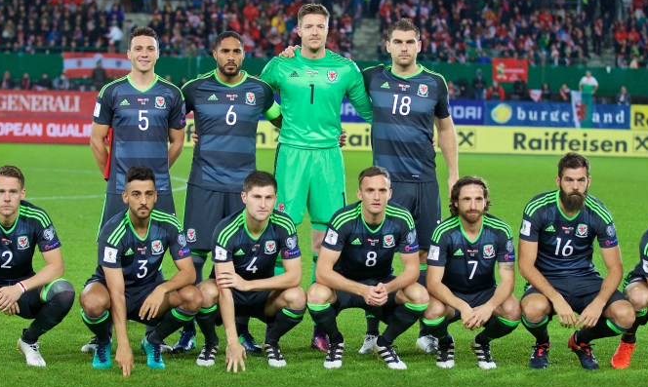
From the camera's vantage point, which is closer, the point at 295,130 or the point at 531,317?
the point at 531,317

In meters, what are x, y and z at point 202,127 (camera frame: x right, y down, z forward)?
(-0.90, -0.49, 7.58)

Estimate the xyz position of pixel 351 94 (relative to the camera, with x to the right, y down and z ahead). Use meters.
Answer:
(0.21, -0.76, 7.80)

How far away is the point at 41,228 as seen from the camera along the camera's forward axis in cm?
664

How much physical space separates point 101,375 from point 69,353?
80cm

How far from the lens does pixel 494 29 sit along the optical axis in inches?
1409

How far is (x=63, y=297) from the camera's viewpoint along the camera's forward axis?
6486 millimetres

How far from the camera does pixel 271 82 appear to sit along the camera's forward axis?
25.4 ft

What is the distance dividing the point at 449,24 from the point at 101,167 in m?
29.6

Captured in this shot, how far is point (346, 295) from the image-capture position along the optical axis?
6.77 metres

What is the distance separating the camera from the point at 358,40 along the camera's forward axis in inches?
1441

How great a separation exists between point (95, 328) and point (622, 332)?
131 inches

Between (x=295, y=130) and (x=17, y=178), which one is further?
(x=295, y=130)

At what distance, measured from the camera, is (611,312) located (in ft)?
21.1

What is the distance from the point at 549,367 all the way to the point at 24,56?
94.8ft

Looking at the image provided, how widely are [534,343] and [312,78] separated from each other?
2526 mm

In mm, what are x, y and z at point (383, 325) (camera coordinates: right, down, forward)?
(463, 1032, 8023)

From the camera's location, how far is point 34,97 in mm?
31221

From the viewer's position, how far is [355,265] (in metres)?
6.83

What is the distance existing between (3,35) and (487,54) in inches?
635
